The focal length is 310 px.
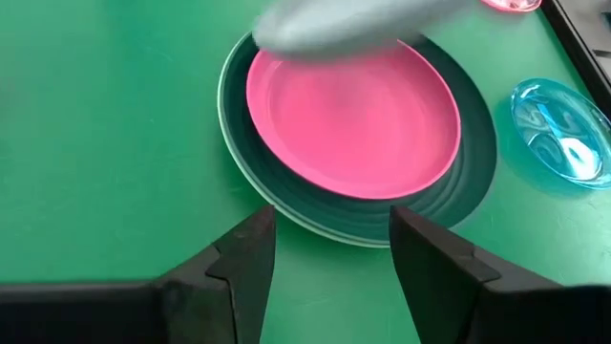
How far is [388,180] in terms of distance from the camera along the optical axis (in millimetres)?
269

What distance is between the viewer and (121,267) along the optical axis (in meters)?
0.217

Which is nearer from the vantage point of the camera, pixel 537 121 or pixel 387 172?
pixel 387 172

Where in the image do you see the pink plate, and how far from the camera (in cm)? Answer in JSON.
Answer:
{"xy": [353, 118], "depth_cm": 30.0}

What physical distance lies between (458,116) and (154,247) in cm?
28.5

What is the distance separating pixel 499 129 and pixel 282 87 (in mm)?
264

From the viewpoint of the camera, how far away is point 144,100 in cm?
27.9

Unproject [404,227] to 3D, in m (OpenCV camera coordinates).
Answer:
(0.031, 0.017, 0.096)

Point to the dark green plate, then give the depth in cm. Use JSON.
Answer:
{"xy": [473, 154], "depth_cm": 28.0}

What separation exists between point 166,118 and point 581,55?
57.9 centimetres

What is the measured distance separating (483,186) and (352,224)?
0.395ft

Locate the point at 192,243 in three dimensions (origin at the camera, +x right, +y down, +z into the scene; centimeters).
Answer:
(-8.5, 5.3, 23.4)

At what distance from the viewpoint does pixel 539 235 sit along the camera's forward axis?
0.307 meters

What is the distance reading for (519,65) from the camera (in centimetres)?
43.1

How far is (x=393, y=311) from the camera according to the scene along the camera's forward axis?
0.243 metres

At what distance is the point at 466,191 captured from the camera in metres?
0.258

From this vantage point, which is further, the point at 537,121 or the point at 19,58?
the point at 537,121

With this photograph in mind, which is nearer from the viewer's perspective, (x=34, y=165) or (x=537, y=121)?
(x=34, y=165)

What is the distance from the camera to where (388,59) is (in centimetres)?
32.9
